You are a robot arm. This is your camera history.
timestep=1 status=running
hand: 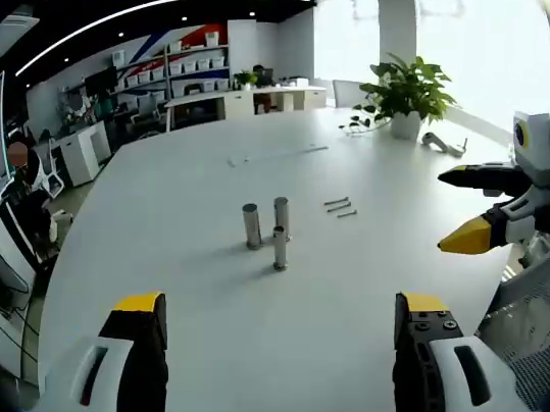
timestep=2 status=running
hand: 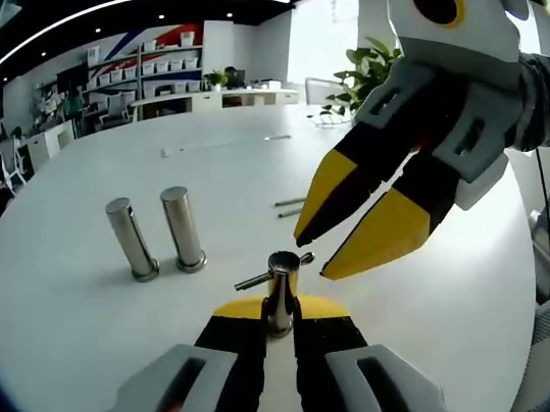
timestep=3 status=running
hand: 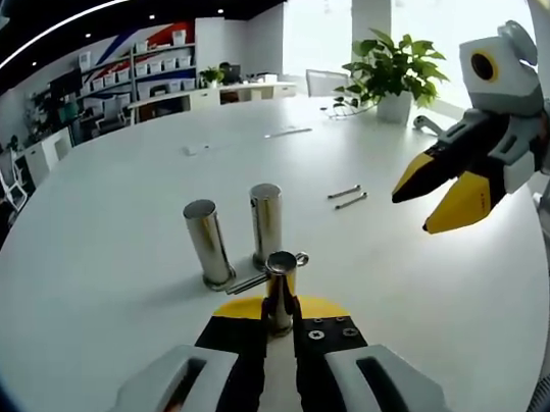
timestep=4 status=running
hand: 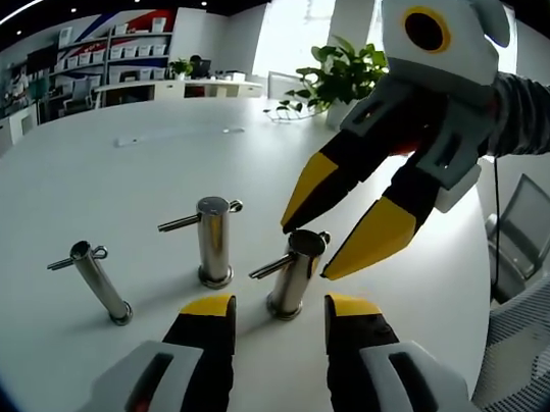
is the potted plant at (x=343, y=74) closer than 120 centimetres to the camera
Yes.

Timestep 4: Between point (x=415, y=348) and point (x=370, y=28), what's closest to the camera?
Point (x=415, y=348) is nearer.

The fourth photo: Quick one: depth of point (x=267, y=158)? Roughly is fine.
Somewhere near 37 centimetres.

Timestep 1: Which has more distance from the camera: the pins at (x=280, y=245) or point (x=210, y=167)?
It's point (x=210, y=167).

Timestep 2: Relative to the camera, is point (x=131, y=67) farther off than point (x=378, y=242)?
Yes.

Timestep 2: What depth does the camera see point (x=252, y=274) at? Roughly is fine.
Estimated at 16 centimetres.

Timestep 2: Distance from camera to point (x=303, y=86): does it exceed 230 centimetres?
Yes.

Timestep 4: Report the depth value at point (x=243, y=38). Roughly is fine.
379 centimetres.

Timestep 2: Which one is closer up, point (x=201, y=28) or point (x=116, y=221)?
It's point (x=116, y=221).

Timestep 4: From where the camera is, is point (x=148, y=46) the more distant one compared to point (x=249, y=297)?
Yes.

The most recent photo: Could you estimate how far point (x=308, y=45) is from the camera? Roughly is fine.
It's 279 centimetres away.

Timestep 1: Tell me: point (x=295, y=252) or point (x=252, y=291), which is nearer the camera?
Looks like point (x=252, y=291).

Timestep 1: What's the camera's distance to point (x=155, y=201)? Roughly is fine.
Close to 42 centimetres.

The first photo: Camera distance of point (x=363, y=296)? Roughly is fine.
Its depth is about 23 centimetres.

